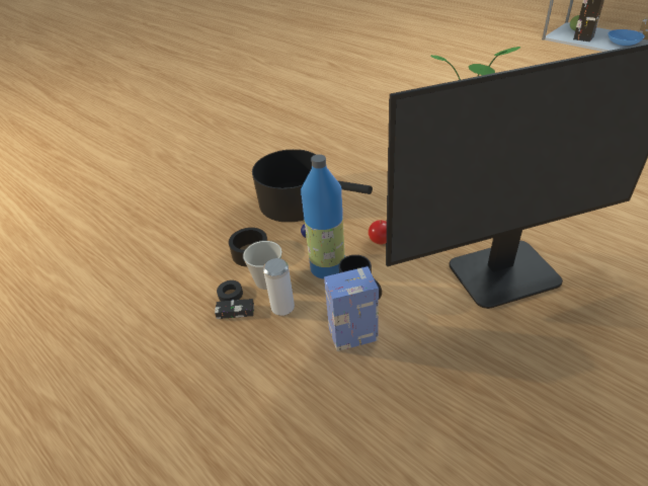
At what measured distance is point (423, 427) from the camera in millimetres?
892

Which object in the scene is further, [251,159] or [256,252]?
[251,159]

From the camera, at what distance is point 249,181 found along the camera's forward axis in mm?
1534

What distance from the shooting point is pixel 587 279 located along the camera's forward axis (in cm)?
113.3

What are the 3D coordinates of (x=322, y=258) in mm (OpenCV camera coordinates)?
(-4, 37, 1149)

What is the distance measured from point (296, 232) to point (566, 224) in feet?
2.340

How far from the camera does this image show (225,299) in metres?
1.144

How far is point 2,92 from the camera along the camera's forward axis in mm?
2187

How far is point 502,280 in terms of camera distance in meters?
1.136

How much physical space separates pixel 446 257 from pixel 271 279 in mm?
453

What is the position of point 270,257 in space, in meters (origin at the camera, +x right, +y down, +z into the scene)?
(-0.129, 0.036, 1.199)

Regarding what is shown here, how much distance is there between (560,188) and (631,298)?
0.304 m

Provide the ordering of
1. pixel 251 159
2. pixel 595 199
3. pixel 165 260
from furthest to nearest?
pixel 251 159
pixel 165 260
pixel 595 199

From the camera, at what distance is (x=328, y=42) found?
2415mm

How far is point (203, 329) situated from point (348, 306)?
35.7cm

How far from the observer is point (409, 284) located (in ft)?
3.813

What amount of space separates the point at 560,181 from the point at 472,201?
20.6 cm

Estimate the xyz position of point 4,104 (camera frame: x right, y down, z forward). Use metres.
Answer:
(-1.330, -0.575, 2.088)

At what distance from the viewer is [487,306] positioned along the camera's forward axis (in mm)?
1083

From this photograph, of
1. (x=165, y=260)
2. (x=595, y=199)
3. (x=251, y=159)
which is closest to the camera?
(x=595, y=199)

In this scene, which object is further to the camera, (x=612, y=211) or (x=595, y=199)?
(x=612, y=211)

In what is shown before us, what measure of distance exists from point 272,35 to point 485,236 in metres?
1.906
